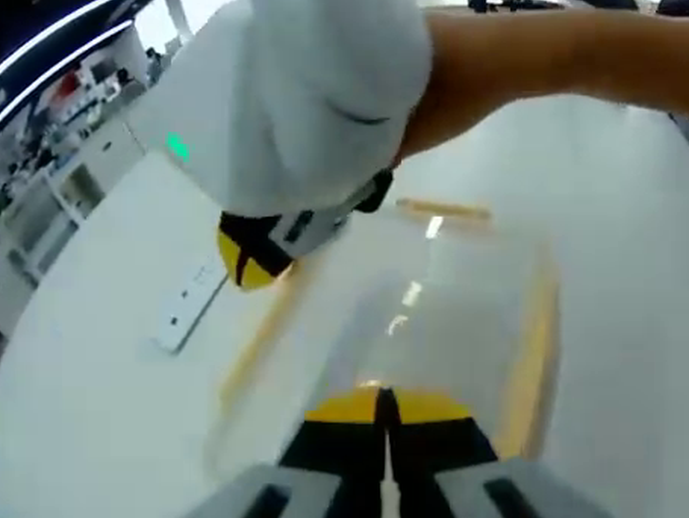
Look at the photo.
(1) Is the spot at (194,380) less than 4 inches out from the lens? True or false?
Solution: False
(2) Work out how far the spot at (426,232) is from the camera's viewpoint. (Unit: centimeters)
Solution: 28.6 centimeters
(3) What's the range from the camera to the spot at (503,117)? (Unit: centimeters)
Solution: 38.4 centimeters
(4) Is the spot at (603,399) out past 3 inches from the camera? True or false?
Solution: True
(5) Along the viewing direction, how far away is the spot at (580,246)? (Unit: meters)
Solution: 0.225 meters
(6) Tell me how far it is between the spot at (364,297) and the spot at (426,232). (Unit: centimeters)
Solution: 8.5 centimeters
